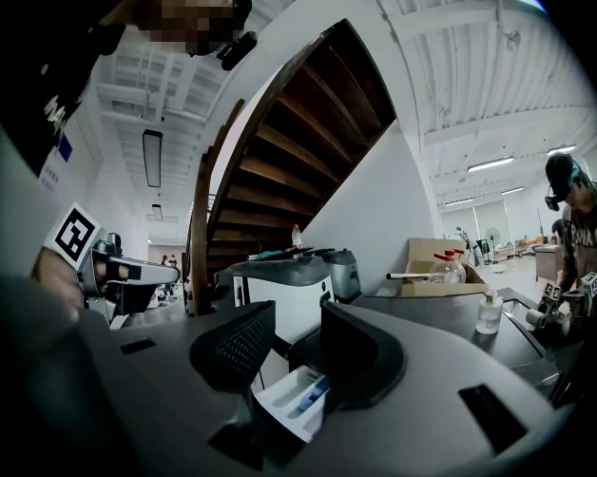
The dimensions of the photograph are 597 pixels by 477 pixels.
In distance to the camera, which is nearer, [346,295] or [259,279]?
[259,279]

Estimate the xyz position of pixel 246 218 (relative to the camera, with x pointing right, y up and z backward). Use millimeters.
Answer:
(-544, 213, -1442)

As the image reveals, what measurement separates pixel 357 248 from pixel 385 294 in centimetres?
62.5

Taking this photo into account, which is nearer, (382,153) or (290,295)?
(290,295)

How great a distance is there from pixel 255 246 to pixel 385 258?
160.4 centimetres

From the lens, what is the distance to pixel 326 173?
144.5cm

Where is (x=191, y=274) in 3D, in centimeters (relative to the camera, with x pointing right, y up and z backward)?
(-107.9, -36.9, -123.7)

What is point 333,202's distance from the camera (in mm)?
1771

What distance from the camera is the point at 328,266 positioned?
3.921 feet

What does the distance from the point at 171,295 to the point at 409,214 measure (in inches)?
218.81

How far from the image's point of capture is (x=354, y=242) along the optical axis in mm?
1621

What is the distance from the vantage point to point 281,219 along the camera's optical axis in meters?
1.80

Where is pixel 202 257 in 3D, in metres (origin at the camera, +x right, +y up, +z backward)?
(-0.968, -0.203, -1.279)

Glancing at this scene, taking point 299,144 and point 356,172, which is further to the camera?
point 356,172

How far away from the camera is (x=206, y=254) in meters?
1.39

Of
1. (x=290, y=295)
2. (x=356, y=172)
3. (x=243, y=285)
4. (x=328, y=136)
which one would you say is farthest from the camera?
(x=356, y=172)

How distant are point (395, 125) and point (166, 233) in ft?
18.43

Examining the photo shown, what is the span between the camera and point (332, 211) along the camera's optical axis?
178.5 cm

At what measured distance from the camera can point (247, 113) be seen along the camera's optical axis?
93.0cm

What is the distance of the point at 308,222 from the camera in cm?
202.3

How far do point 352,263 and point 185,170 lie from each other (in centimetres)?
277.8

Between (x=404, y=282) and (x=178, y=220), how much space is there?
16.680ft

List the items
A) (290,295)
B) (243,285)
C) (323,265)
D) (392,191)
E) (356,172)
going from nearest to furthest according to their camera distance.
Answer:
(290,295) → (243,285) → (323,265) → (392,191) → (356,172)
